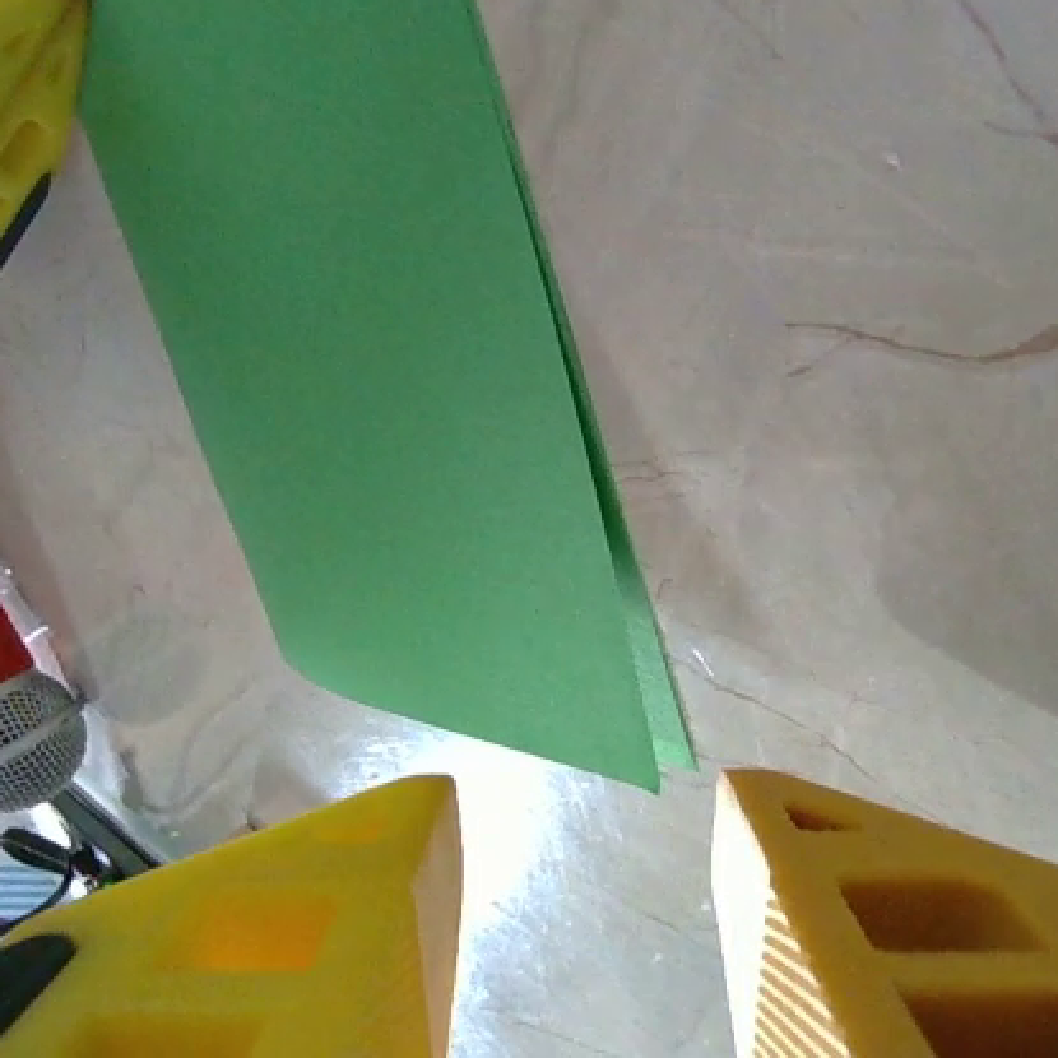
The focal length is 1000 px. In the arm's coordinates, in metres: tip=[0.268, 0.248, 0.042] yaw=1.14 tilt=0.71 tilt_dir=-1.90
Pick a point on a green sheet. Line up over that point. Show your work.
Green sheet: at (294, 113)
Where the gripper would land: (767, 650)
Gap right in the picture: about -0.072 m
Gap up in the picture: about 0.052 m
Picture right, in the arm's axes = (cos(yaw), sin(yaw)) = (cos(1.14), sin(1.14)) = (0.418, 0.909)
Picture up, in the arm's axes = (-sin(yaw), cos(yaw)) = (-0.909, 0.418)
Move = gap right * picture right + gap up * picture up = -0.072 * (0.418, 0.909) + 0.052 * (-0.909, 0.418) = (-0.077, -0.044) m
Goal = tip + move = (0.268, 0.248) + (-0.077, -0.044) = (0.191, 0.204) m
Length of the move = sqrt((-0.077)^2 + (-0.044)^2) = 0.089 m
Lined up before the move (within 0.02 m)? 0.089 >= 0.02, so no
